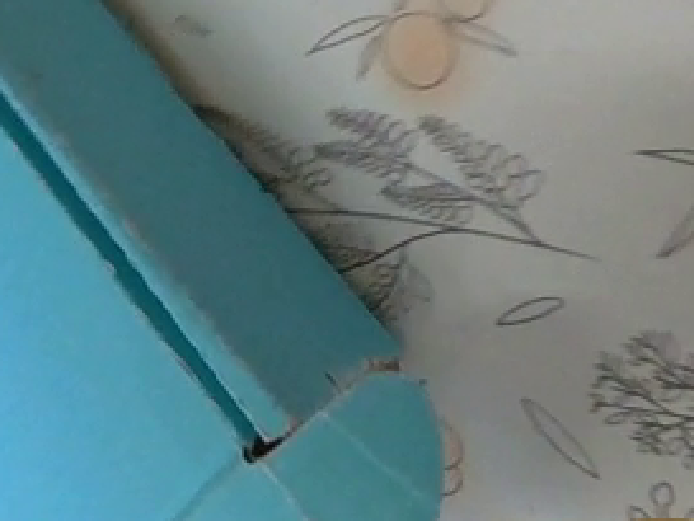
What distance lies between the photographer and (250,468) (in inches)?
5.12

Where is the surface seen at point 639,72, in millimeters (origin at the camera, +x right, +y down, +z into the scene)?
(34, -22, 117)

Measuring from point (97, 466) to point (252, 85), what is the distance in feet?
0.210

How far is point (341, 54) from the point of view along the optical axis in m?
0.142

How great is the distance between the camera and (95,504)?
0.159m

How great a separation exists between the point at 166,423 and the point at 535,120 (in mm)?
65

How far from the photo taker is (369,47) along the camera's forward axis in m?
0.139

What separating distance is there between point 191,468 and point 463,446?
41 mm

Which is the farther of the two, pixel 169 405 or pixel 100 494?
pixel 100 494

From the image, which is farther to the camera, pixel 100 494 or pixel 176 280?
pixel 100 494

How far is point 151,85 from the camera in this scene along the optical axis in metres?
0.155

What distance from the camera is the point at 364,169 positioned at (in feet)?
0.481

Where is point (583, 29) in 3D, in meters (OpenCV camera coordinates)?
(0.028, -0.028, 0.120)

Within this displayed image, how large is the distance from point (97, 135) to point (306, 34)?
34 mm

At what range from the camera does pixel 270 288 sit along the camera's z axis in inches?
5.49

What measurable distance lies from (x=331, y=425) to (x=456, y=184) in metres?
0.037

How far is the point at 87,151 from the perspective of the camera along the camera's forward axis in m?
0.137

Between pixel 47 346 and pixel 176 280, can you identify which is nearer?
pixel 176 280

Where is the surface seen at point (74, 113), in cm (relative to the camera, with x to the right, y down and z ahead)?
(-3.9, -2.1, 14.1)

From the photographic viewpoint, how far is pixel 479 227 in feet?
0.453
